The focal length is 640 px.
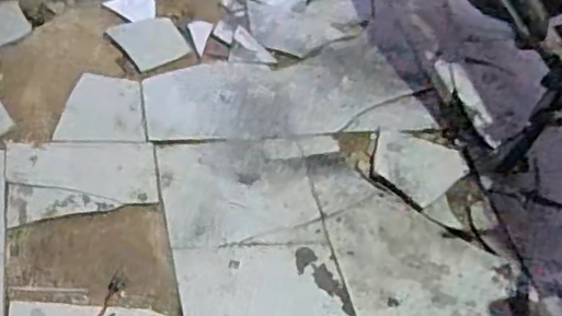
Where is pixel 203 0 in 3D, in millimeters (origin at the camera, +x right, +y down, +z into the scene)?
(-157, -309, 1282)

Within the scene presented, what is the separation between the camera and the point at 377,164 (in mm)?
1109

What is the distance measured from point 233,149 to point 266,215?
0.14 meters

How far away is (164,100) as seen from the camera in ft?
3.61

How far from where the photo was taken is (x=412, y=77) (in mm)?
1267

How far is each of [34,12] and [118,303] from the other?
604mm

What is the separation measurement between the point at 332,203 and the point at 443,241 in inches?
6.94

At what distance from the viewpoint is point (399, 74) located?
49.70 inches

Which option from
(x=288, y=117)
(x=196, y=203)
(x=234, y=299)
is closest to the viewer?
(x=234, y=299)

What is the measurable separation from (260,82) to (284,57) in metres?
0.08

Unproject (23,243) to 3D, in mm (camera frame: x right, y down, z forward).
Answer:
(-374, 123, 874)

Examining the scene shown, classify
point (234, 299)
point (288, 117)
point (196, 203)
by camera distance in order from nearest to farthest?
point (234, 299)
point (196, 203)
point (288, 117)

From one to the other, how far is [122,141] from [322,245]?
36.1 centimetres

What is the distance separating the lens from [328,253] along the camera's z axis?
3.247 ft

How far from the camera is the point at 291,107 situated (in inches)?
45.45

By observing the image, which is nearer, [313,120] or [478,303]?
[478,303]

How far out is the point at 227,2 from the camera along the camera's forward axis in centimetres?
129.7

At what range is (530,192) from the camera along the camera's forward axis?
1.15m

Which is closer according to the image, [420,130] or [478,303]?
[478,303]

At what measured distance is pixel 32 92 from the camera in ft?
3.42

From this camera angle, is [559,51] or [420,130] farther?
[420,130]

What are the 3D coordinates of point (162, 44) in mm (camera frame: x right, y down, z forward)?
(-219, -209, 1174)

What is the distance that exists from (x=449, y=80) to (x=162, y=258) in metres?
0.64
